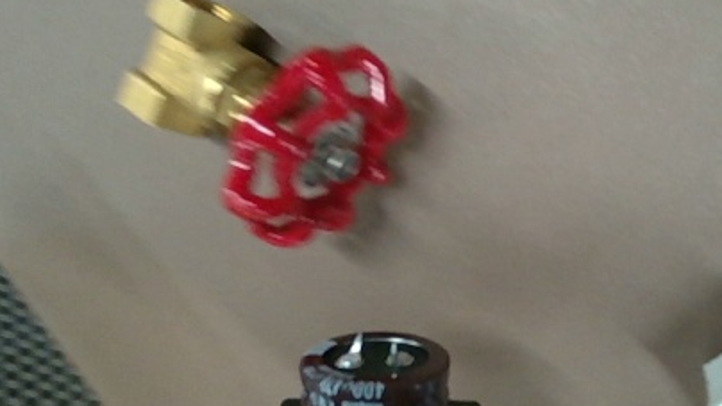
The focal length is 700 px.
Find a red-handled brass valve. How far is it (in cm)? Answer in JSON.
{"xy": [311, 124], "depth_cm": 15.0}
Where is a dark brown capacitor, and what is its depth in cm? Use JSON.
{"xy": [374, 399], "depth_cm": 12.9}
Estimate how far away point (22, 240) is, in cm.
22.9
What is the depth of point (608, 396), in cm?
18.2
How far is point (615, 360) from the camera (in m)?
0.180
